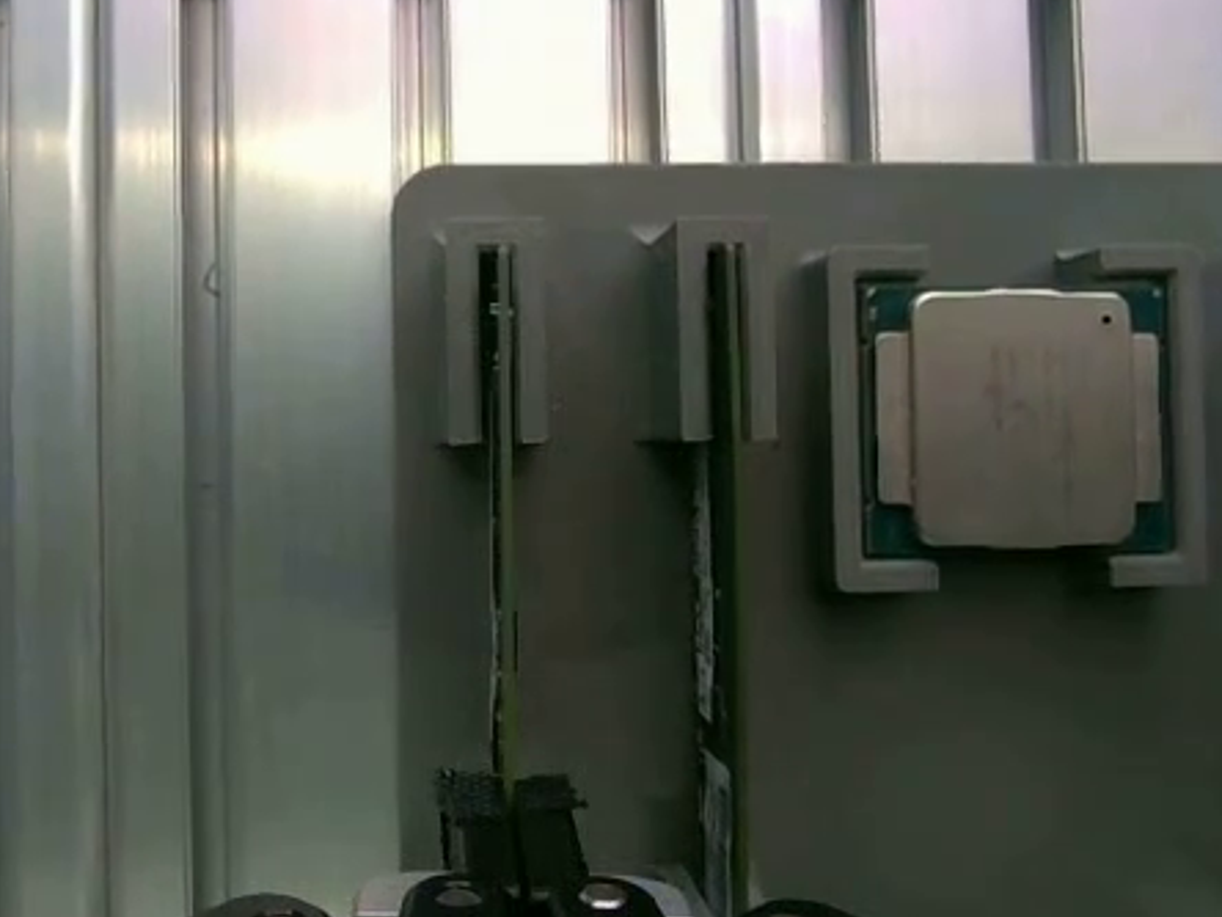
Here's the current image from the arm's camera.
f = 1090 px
> Does the processor chip fit in 0.029 m of space side to side?
1) No 2) Yes
1)
> I want to know how far the processor chip seen at x=1022, y=422 is from the grey holder seen at x=595, y=643.
1) 0.037 m 2) 0.080 m
2)
> I'd like the distance from the camera to the grey holder.
1) 0.308 m 2) 0.187 m
2)
> distance camera the processor chip
1) 0.178 m 2) 0.041 m 3) 0.086 m 4) 0.369 m
1)
